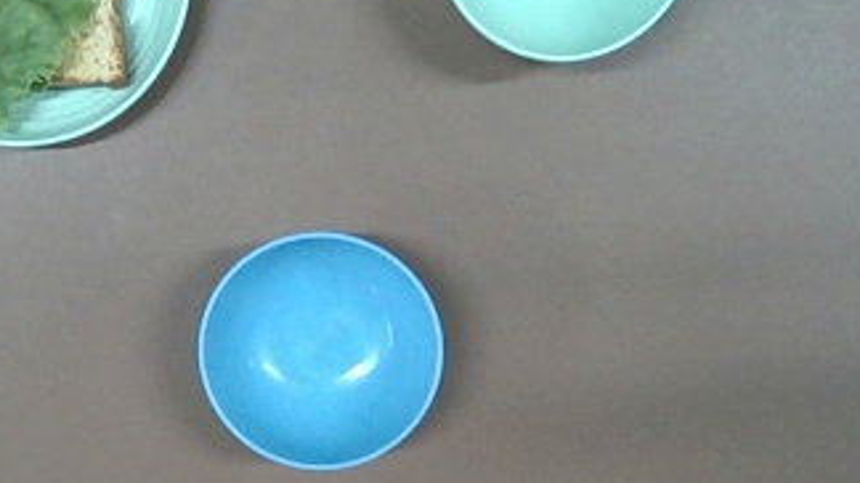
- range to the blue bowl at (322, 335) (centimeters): 61
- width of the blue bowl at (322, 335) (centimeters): 14
